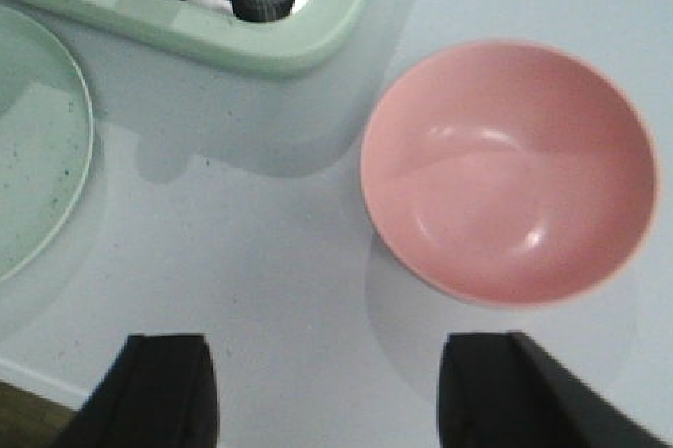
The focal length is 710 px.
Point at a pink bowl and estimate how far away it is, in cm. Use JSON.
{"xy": [508, 171], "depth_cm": 37.4}
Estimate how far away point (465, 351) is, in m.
0.107
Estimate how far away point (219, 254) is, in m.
0.379
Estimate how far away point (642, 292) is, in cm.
36.6
